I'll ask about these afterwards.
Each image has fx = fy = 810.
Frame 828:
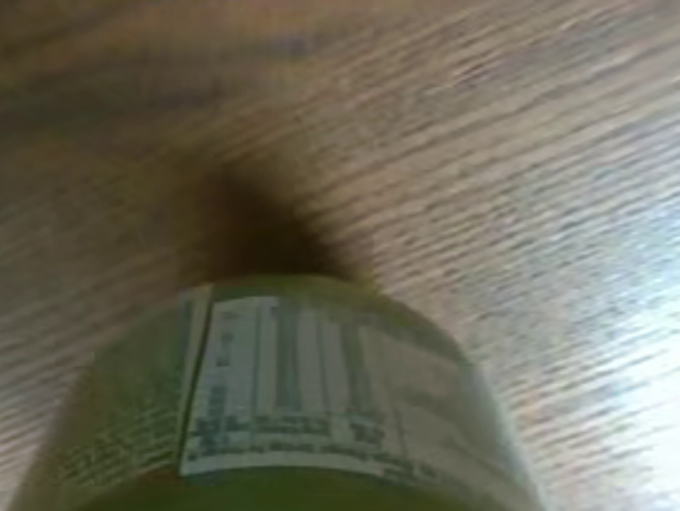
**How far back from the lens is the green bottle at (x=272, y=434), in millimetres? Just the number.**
73

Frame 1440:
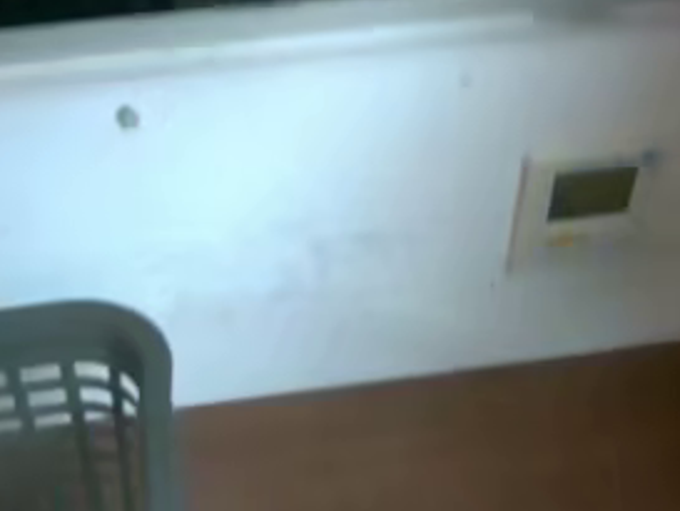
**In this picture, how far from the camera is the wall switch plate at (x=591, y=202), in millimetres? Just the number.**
754

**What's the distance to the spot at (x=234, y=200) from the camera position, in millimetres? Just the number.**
688

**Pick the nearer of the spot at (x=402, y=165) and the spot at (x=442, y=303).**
spot at (x=402, y=165)

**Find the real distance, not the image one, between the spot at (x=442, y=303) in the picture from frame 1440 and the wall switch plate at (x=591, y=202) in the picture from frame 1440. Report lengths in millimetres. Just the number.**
168

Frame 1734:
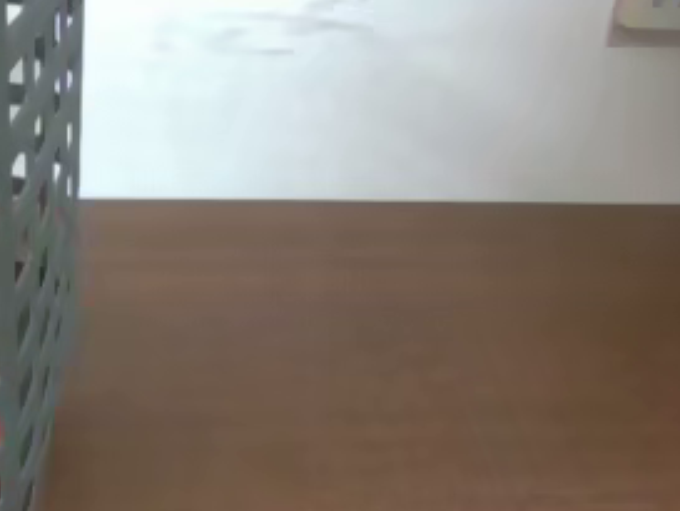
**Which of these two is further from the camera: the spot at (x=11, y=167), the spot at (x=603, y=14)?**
spot at (x=603, y=14)

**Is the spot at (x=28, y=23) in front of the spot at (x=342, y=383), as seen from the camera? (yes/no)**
yes

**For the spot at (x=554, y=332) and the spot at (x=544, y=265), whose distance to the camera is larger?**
spot at (x=544, y=265)

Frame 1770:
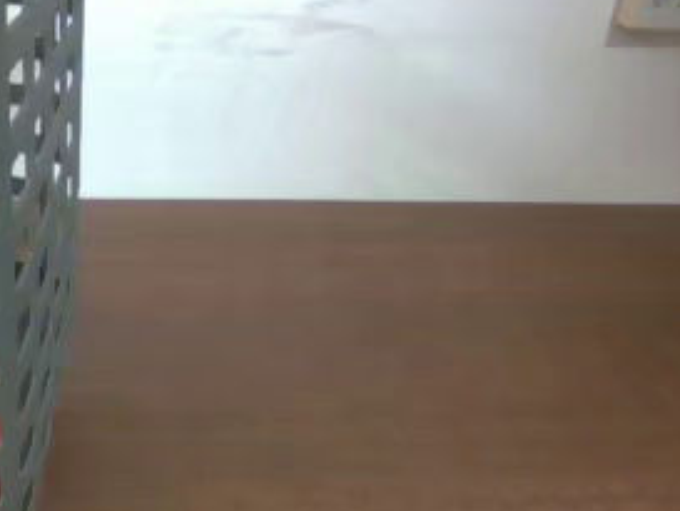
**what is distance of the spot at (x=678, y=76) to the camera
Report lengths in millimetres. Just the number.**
626

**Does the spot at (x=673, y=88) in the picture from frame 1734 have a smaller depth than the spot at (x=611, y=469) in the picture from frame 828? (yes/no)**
no

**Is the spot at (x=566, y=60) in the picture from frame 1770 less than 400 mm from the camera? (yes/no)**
no

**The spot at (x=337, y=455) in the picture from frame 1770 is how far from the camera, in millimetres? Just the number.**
367

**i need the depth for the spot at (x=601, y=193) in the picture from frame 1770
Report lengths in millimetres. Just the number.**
670

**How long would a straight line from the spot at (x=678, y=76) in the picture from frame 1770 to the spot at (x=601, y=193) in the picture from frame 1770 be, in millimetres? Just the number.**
103

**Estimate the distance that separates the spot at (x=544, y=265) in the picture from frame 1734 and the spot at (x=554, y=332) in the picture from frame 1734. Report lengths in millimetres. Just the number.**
89

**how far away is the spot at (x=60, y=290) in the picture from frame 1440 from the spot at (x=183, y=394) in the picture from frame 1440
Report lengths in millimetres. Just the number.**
182

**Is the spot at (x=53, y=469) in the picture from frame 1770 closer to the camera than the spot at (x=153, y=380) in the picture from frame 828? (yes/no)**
no

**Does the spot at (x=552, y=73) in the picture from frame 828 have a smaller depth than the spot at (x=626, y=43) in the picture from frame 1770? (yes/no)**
yes

